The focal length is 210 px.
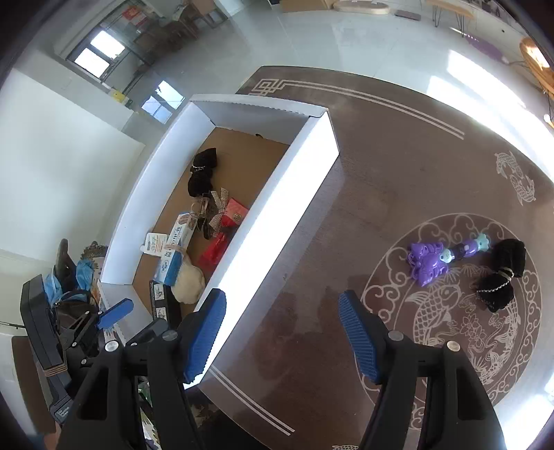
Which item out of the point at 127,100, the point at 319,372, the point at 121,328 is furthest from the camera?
the point at 127,100

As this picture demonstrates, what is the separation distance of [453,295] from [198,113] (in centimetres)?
56.5

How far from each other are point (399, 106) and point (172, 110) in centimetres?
205.9

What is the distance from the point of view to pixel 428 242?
0.785ft

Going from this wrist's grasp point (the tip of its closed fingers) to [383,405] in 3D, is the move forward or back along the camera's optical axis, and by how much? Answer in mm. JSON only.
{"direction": "back", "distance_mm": 86}

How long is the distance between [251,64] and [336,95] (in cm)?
155.0

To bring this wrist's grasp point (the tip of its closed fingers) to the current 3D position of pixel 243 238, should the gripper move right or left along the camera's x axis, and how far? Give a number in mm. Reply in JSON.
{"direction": "left", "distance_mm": 41}

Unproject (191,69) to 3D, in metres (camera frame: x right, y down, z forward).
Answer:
(-1.068, -2.021, 1.786)

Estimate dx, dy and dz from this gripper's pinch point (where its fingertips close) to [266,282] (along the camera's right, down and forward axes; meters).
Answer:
(-0.023, 0.031, 0.188)

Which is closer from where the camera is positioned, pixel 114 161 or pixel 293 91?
pixel 293 91

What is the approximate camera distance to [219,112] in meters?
0.355

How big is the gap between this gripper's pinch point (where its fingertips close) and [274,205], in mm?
132

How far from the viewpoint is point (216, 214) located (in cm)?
34.4

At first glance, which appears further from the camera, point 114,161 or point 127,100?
point 127,100

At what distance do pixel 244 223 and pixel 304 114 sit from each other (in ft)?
0.503

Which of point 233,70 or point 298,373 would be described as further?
point 233,70

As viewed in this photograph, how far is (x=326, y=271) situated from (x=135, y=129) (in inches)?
109.43

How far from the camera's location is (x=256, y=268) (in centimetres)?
28.1

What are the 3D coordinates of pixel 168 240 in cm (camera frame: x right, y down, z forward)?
(-20.9, 0.4, 35.9)

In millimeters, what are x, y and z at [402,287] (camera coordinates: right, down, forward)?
(161, 66, 243)

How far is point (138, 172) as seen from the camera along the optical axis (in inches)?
59.86

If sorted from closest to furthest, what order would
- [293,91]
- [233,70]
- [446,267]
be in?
[446,267] → [293,91] → [233,70]

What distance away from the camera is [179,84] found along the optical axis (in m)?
1.749

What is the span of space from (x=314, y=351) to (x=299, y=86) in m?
0.507

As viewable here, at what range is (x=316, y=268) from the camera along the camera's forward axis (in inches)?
11.55

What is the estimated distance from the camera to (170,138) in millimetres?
364

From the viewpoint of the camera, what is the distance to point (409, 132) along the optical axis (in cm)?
27.6
